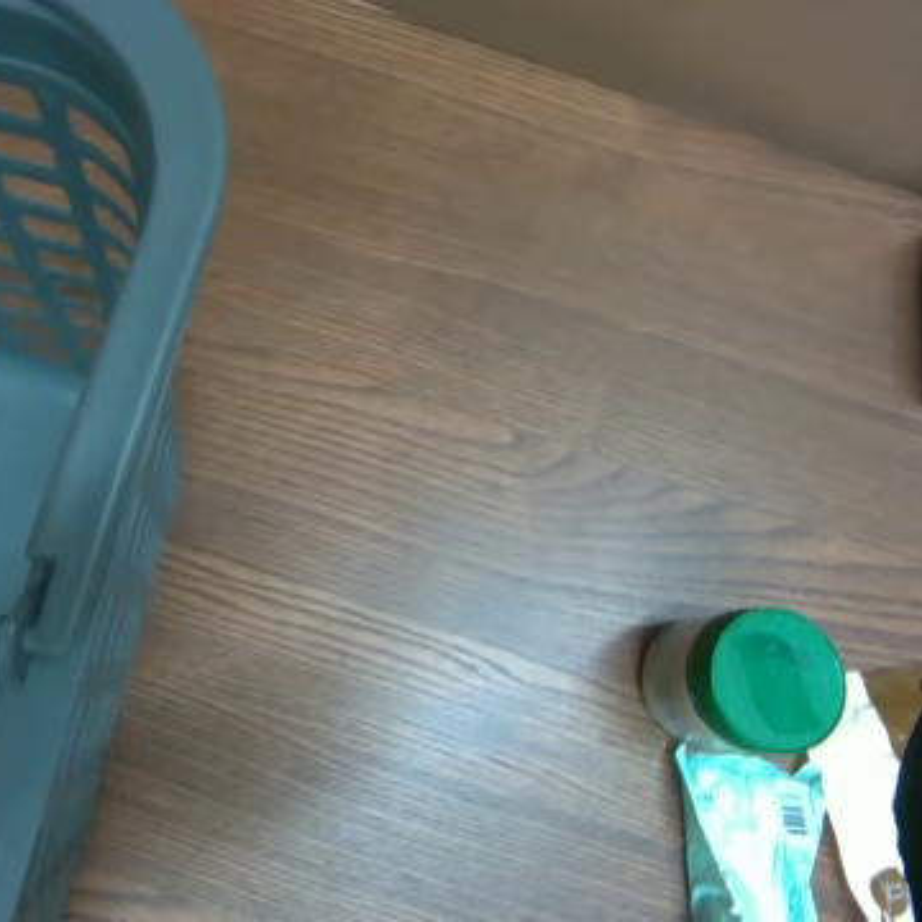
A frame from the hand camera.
**Question:** gripper aperture needed for the jar @ (x=741, y=669)? Report lengths in centimeters.
**Answer:** ~6.0cm

